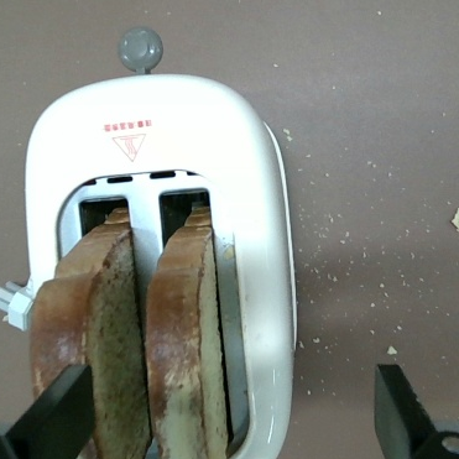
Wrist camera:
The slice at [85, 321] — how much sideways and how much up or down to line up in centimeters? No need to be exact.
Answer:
6 left, then 1 up
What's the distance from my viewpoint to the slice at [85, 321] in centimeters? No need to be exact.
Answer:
17
